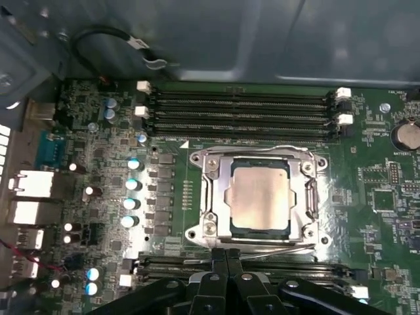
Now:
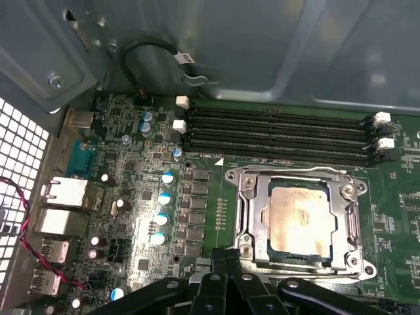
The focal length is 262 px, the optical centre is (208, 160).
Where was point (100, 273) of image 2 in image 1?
[77, 255]
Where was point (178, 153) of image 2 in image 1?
[143, 139]
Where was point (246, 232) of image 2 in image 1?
[210, 211]
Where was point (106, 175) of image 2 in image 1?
[74, 164]
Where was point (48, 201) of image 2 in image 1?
[17, 194]
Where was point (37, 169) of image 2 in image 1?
[3, 165]
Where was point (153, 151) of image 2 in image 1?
[120, 137]
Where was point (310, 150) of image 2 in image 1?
[273, 129]
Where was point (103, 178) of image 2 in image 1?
[71, 168]
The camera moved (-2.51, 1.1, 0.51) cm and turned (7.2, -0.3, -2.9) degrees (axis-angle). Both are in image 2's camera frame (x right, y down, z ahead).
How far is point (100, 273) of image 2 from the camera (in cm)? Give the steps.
Same point in image 1: (77, 255)
Lens distortion: small
Corrected for the turn = (77, 255) rotated by (-7.2, 0.3, 2.9) degrees = (66, 287)
Shift in x = 66 - 100 = -34 px
Pixels from centre = 66 - 208 = -142 px
Depth = (focal length · move right - pixels from centre · move ahead) / shift = (262 · (-2.51) - (-142) · 0.51) / (-34) = (-657.62 - (-72.42)) / (-34) = -585.2 / (-34) = 17.2 cm
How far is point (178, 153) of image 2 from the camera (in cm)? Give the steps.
Same point in image 1: (143, 139)
Lens distortion: small
Corrected for the turn = (143, 139) rotated by (-7.2, 0.3, 2.9) degrees = (145, 169)
Shift in x = 145 - 178 = -33 px
Pixels from centre = 145 - 208 = -63 px
Depth = (focal length · move right - pixels from centre · move ahead) / shift = (262 · (-2.51) - (-63) · 0.51) / (-33) = (-657.62 - (-32.13)) / (-33) = -625.49 / (-33) = 19.0 cm
